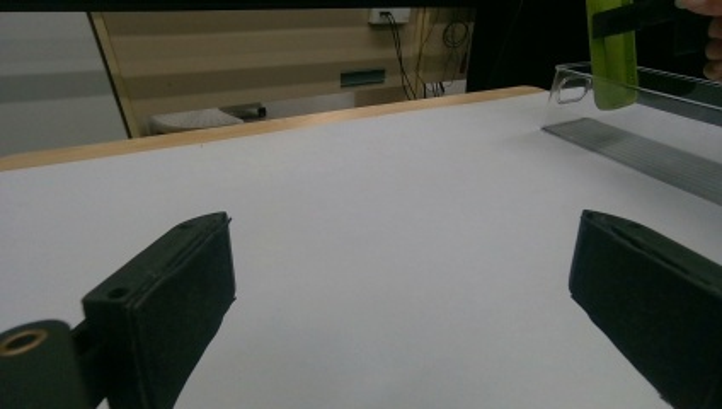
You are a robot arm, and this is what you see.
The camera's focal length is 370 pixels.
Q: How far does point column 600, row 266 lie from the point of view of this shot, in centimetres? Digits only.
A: 8.4
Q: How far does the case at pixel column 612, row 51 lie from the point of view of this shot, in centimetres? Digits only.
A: 37.0
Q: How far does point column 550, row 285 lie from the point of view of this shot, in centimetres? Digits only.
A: 22.1
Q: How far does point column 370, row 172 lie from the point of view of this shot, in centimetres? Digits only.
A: 33.8
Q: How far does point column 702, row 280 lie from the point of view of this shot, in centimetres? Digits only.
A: 6.4
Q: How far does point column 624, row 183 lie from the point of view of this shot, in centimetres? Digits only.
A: 33.5
